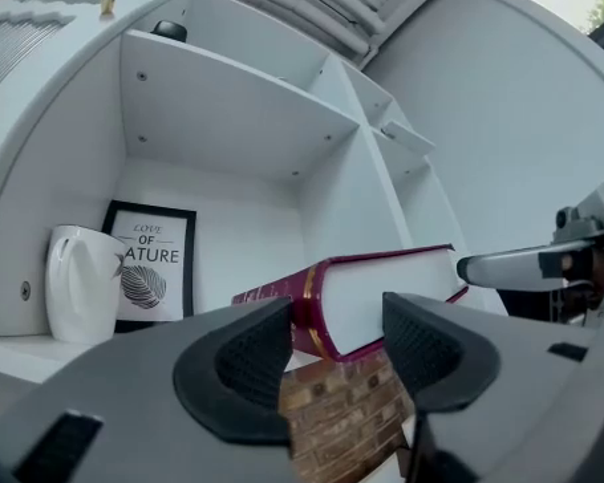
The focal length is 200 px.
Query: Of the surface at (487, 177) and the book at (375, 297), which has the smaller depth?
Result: Should be the book at (375, 297).
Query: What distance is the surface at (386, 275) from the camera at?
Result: The depth is 11.0 centimetres.
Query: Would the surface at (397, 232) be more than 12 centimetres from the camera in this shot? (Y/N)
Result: Y
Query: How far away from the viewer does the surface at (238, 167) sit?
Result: Its depth is about 39.8 centimetres.
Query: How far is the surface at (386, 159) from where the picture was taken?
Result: About 42.3 centimetres from the camera.
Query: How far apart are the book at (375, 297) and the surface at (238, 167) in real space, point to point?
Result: Close to 38.7 centimetres.
